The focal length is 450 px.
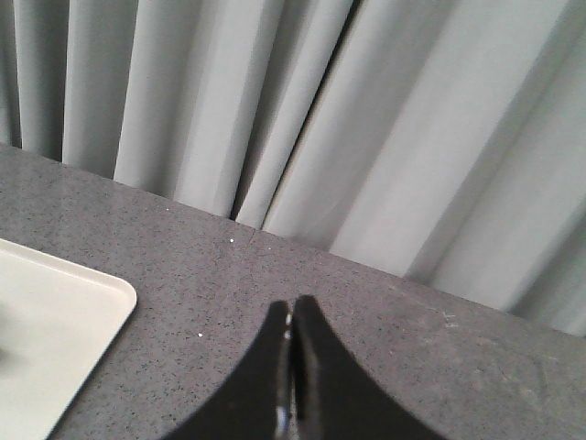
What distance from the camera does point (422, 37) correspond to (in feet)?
1.862

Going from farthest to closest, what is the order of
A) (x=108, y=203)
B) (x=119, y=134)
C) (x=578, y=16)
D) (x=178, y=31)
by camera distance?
(x=119, y=134) > (x=108, y=203) > (x=178, y=31) > (x=578, y=16)

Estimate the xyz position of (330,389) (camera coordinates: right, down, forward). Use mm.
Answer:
(6, 29, 73)

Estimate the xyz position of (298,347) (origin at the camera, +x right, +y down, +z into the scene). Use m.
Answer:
(0.002, 0.027, 0.089)

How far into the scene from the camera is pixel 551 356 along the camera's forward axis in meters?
0.645

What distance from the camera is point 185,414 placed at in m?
0.413

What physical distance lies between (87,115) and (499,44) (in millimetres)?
565

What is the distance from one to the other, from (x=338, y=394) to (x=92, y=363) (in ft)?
1.341

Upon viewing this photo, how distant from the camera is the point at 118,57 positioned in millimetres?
635

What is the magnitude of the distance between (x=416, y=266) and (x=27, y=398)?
531 millimetres

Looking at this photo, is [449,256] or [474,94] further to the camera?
[449,256]

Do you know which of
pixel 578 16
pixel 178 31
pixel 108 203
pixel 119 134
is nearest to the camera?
pixel 578 16

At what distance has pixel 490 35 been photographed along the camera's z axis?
0.540 meters

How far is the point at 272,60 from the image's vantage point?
1.954ft

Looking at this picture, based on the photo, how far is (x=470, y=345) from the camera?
614 millimetres

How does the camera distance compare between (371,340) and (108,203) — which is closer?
(371,340)

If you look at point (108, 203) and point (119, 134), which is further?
point (119, 134)

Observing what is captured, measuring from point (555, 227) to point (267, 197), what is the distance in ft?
1.336

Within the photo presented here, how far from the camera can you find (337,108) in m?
0.586

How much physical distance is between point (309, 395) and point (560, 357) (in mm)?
713

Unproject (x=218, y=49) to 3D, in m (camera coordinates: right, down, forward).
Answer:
(-0.092, -0.206, 0.583)

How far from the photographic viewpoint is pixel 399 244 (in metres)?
0.686

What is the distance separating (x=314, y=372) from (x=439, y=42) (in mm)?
578
